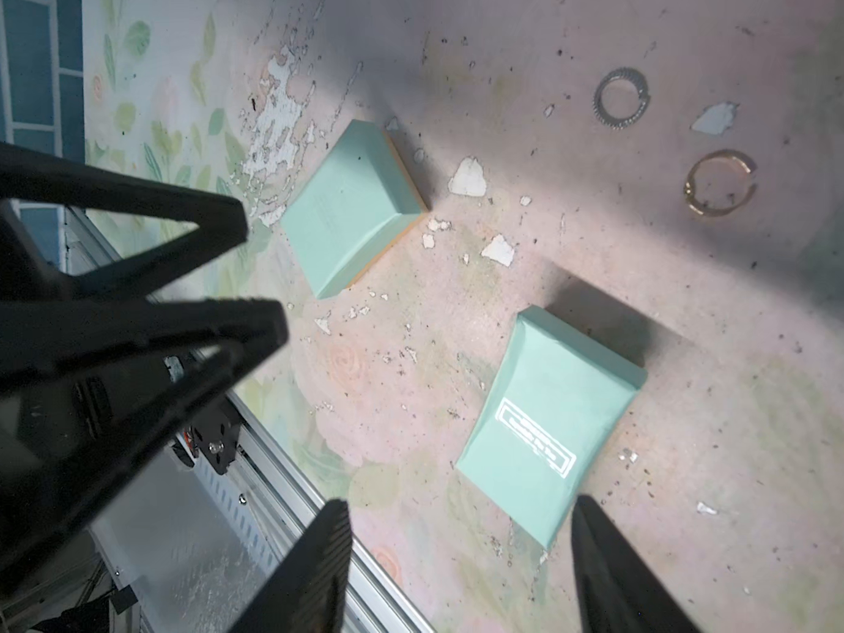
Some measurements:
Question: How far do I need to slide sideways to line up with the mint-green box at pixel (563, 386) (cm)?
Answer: Close to 4.3 cm to the right.

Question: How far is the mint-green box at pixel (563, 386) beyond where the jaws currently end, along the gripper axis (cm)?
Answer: About 6.1 cm, forward only.

